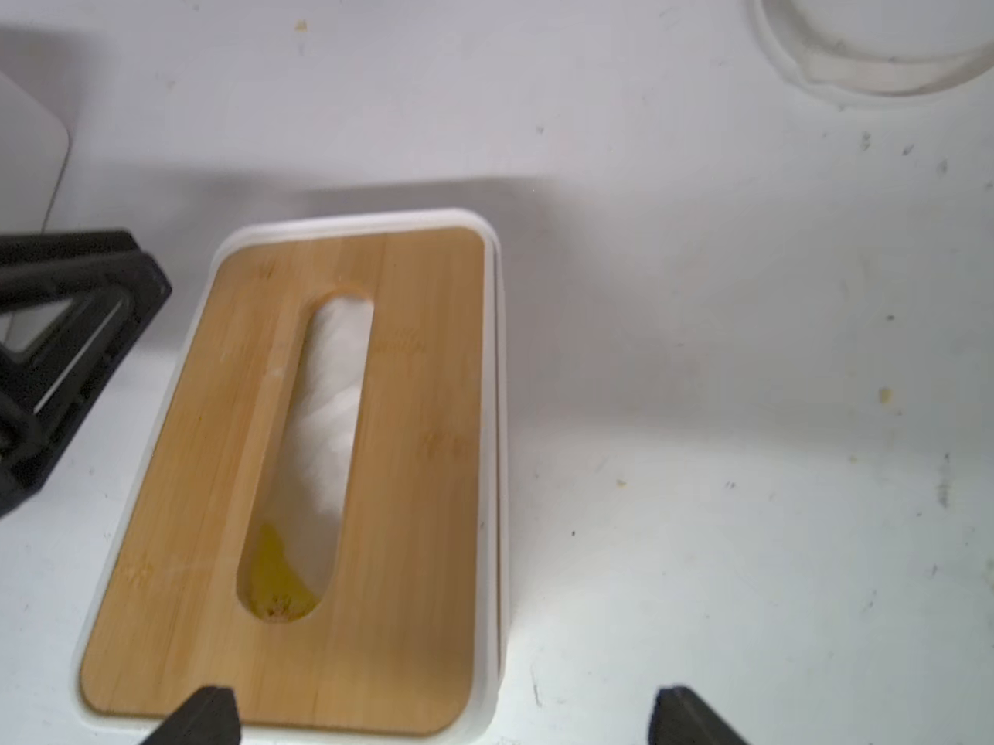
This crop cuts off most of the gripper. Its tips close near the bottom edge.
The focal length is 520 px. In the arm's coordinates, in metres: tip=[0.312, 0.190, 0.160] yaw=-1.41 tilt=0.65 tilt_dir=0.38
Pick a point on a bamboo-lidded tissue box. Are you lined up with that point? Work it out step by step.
Bamboo-lidded tissue box: pixel (263, 487)
Where the gripper would land if lowered vertically: (468, 648)
Offset right in the picture ~ -0.068 m
Offset up in the picture ~ 0.041 m
Picture right, in the arm's axes = (cos(yaw), sin(yaw)) = (cos(-1.41), sin(-1.41)) = (0.160, -0.987)
Picture up, in the arm's axes = (-sin(yaw), cos(yaw)) = (0.987, 0.160)
Move = offset right * picture right + offset up * picture up = -0.068 * (0.160, -0.987) + 0.041 * (0.987, 0.160) = (0.030, 0.074) m
Goal = tip + move = (0.312, 0.190) + (0.030, 0.074) = (0.342, 0.264) m
Distance to move = sqrt(0.030**2 + 0.074**2) = 0.080 m
Lined up (within 0.02 m)? 0.080 >= 0.02, so no
